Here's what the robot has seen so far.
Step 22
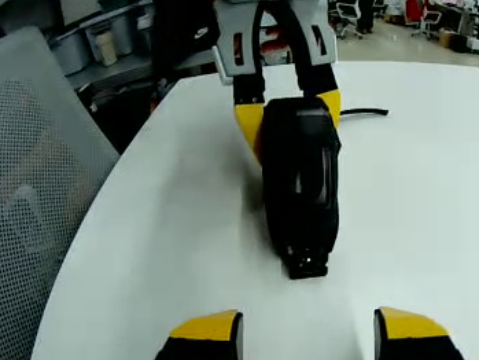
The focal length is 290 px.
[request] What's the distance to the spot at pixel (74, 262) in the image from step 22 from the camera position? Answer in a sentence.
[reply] Relative to the camera, the spot at pixel (74, 262) in the image from step 22 sits at a depth of 0.212 m.
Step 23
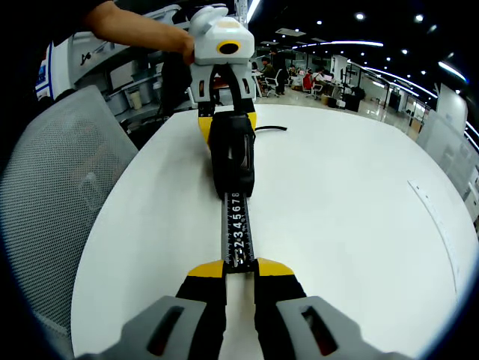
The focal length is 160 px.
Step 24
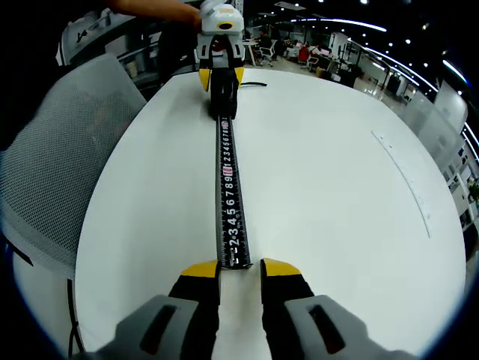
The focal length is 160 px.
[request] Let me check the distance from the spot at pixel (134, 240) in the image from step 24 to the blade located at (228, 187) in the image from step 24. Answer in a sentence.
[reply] As the crow flies, the spot at pixel (134, 240) in the image from step 24 to the blade located at (228, 187) in the image from step 24 is 0.118 m.
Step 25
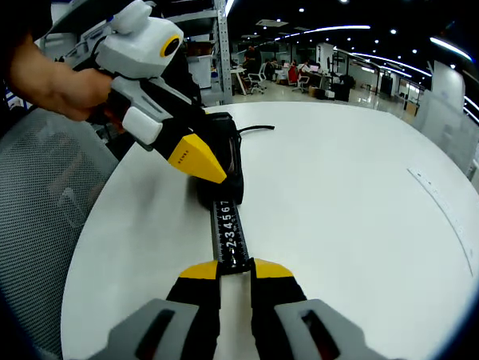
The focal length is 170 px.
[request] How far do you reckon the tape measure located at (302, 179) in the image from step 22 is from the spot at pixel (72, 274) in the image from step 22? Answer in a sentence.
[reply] The direct distance between the tape measure located at (302, 179) in the image from step 22 and the spot at pixel (72, 274) in the image from step 22 works out to 0.198 m.
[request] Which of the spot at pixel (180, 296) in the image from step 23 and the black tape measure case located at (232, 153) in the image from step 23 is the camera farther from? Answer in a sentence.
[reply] Seen from the camera, of the spot at pixel (180, 296) in the image from step 23 and the black tape measure case located at (232, 153) in the image from step 23 the further one is the black tape measure case located at (232, 153) in the image from step 23.
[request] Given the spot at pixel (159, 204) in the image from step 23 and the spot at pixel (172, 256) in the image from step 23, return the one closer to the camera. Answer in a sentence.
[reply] Between the spot at pixel (159, 204) in the image from step 23 and the spot at pixel (172, 256) in the image from step 23, the one that comes first in depth is the spot at pixel (172, 256) in the image from step 23.
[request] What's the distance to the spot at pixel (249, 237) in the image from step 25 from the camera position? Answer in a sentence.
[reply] The spot at pixel (249, 237) in the image from step 25 appears at a camera distance of 0.152 m.
